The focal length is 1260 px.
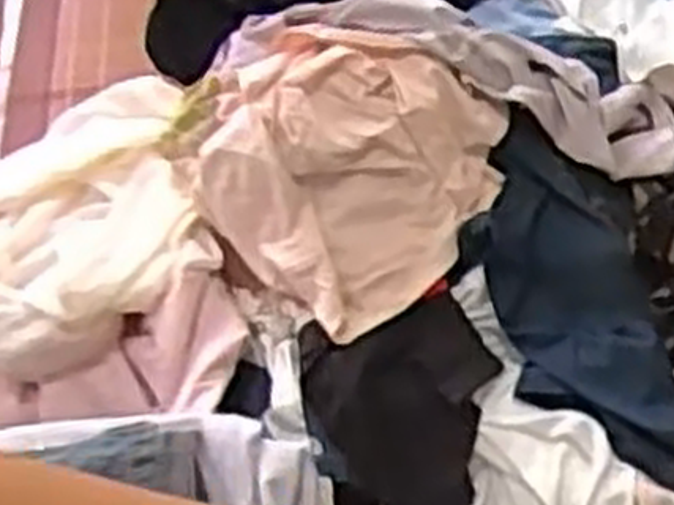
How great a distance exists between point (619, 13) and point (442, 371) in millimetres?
446

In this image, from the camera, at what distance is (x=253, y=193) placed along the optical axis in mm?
1115

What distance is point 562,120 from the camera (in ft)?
3.55

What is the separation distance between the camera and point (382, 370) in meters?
1.05

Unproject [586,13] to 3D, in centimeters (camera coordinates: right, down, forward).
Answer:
(25.2, -24.4, 126.8)

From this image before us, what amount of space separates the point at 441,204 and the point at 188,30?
47.1 cm

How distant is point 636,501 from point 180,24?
77.3 centimetres

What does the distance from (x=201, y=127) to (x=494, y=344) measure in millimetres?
357

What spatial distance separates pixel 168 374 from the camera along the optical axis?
1.12m

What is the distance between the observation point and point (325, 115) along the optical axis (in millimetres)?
1097

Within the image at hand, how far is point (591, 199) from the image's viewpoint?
109.4cm

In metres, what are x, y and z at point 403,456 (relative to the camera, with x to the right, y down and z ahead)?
(0.055, 0.160, 1.036)

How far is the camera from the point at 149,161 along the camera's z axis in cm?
125.5

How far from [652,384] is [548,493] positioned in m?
0.12

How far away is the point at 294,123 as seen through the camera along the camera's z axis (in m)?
1.09

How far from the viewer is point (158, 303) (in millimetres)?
1134

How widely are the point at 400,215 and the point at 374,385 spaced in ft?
0.47

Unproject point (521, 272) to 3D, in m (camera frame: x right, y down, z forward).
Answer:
(0.153, 0.018, 1.061)
